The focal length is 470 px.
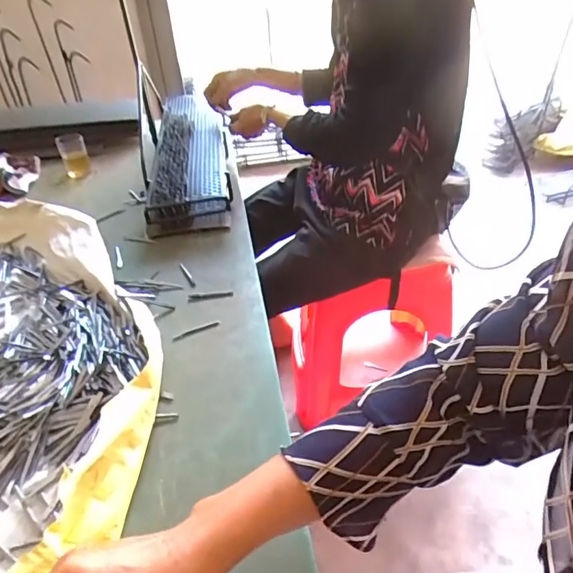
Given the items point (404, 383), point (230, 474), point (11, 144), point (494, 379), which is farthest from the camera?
point (11, 144)

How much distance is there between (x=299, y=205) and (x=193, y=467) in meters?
0.64

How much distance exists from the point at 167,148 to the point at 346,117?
1.295 ft

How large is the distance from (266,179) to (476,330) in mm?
2557

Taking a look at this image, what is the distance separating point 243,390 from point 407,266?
522 millimetres

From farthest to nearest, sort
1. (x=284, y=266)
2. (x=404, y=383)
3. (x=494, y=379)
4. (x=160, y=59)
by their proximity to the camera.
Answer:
(x=160, y=59)
(x=284, y=266)
(x=404, y=383)
(x=494, y=379)

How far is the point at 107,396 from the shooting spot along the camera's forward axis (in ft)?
1.75

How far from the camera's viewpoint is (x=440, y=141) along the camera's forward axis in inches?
34.62

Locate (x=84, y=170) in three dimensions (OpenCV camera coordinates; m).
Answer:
(-0.490, -0.281, 1.144)

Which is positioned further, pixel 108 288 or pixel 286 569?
pixel 108 288

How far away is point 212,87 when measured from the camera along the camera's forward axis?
117.8 cm

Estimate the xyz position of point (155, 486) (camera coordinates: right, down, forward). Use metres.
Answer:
(-0.135, 0.206, 0.486)

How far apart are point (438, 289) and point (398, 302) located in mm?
104

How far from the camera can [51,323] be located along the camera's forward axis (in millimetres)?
680

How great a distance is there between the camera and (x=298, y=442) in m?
0.34

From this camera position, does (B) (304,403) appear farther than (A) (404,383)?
Yes

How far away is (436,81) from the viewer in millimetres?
748

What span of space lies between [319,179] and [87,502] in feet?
2.43

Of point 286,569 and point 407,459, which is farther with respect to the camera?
point 286,569

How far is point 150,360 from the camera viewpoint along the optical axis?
1.845ft

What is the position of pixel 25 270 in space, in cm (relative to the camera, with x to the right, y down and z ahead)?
(-45.0, -2.8, 81.4)

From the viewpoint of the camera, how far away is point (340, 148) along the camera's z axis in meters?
0.98

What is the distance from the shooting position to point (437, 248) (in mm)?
1004
